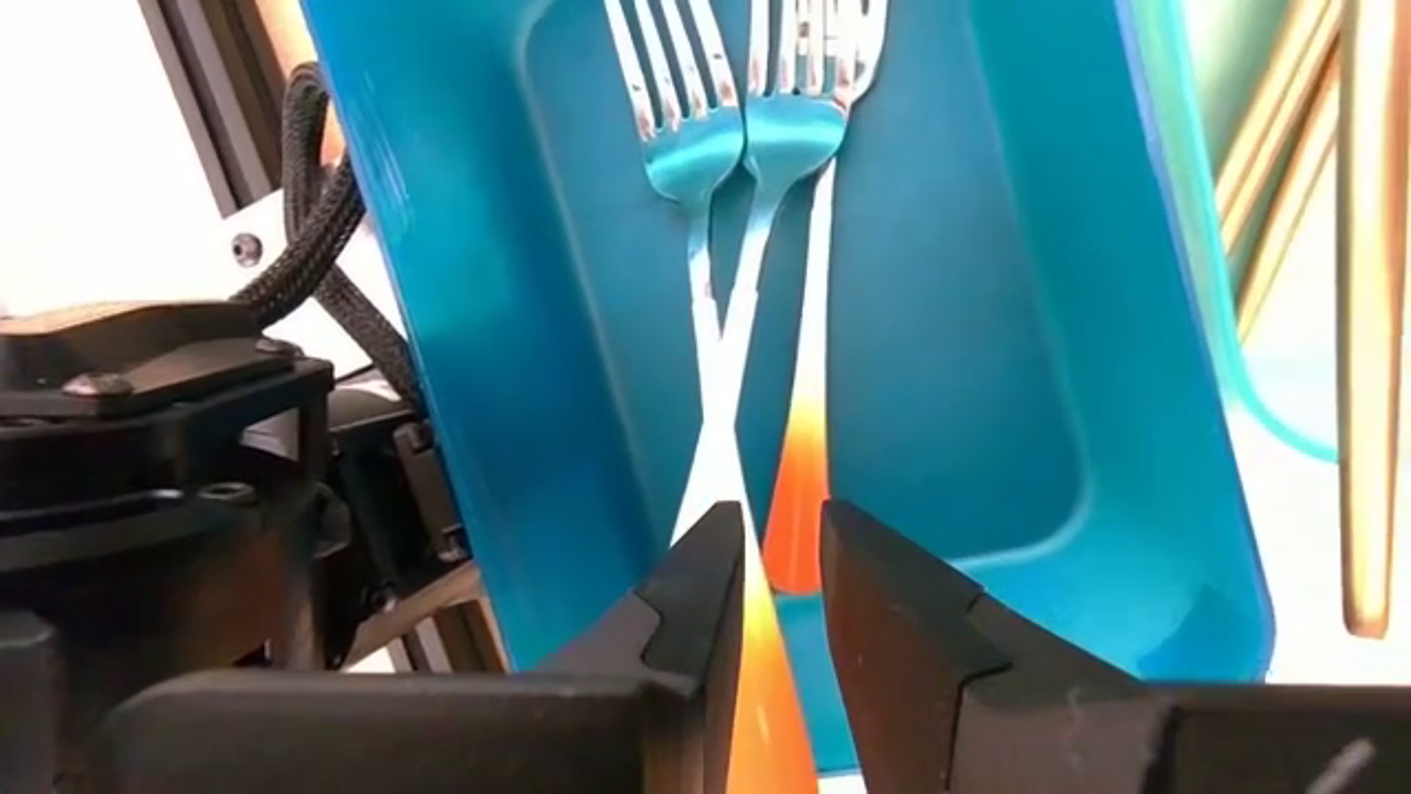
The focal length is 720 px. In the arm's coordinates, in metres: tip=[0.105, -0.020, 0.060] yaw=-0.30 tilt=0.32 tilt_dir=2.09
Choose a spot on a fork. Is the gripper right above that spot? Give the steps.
Fork: at (788, 477)
Going straight down, the gripper lands at: (821, 441)
Gap right in the image ≈ -0.009 m
Gap up in the image ≈ -0.009 m
Image right, in the arm's axes = (cos(yaw), sin(yaw)) = (cos(-0.30), sin(-0.30)) = (0.955, -0.296)
Image up, in the arm's axes = (-sin(yaw), cos(yaw)) = (0.296, 0.955)
Move = gap right · image right + gap up · image up = -0.009 · (0.955, -0.296) + (-0.009) · (0.296, 0.955) = (-0.011, -0.006) m
New position = tip + move = (0.105, -0.020) + (-0.011, -0.006) = (0.094, -0.026) m
Length of the move = √((-0.011)² + (-0.006)²) = 0.013 m
Lined up (within 0.02 m)? 0.013 < 0.02, so yes
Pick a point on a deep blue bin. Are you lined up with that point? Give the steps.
Deep blue bin: at (1037, 378)
Going straight down, the gripper lands at: (821, 441)
Gap right in the image ≈ 0.049 m
Gap up in the image ≈ 0.016 m
Image right, in the arm's axes = (cos(yaw), sin(yaw)) = (cos(-0.30), sin(-0.30)) = (0.955, -0.296)
Image up, in the arm's axes = (-sin(yaw), cos(yaw)) = (0.296, 0.955)
Move = gap right · image right + gap up · image up = 0.049 · (0.955, -0.296) + 0.016 · (0.296, 0.955) = (0.052, 0.001) m
New position = tip + move = (0.105, -0.020) + (0.052, 0.001) = (0.157, -0.019) m
Length of the move = √(0.052² + 0.001²) = 0.052 m
Lined up (within 0.02 m)? 0.052 ≥ 0.02, so no
